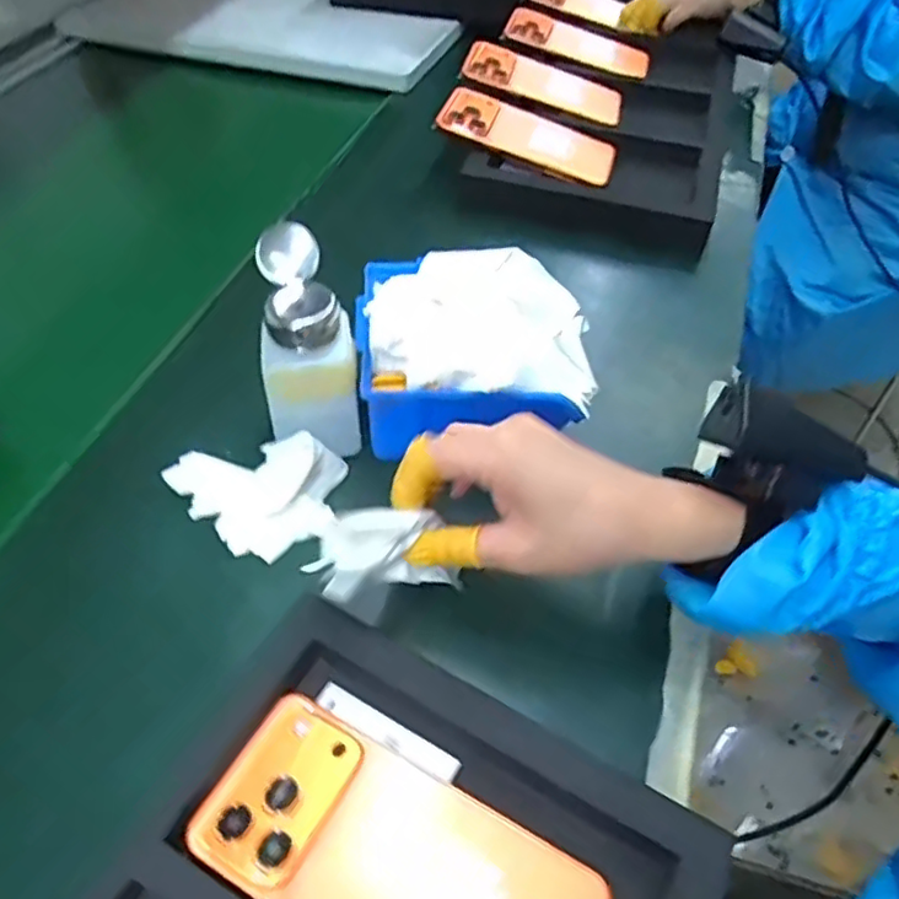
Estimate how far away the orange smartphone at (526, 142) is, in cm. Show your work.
Edges: (443, 103), (612, 170)
Real span across the line of sight: about 16.6 cm
Span in pixels = sqrt((612 - 443)^2 + (170 - 103)^2) = 182 px
Focal length: about 730 px
Depth = focal length * real span / span in pixels = 730 * 16.6 / 182 = 66.6 cm
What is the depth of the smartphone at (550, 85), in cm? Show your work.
Edges: (465, 57), (621, 110)
Real span across the line of sight: about 16.4 cm
Span in pixels = sqrt((621 - 465)^2 + (110 - 57)^2) = 165 px
Depth = focal length * real span / span in pixels = 730 * 16.4 / 165 = 72.6 cm
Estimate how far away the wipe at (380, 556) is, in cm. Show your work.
Edges: (323, 590), (457, 571)
Real span across the line of sight: about 6.5 cm
Span in pixels = sqrt((457 - 323)^2 + (590 - 571)^2) = 135 px
Depth = focal length * real span / span in pixels = 730 * 6.5 / 135 = 35.1 cm
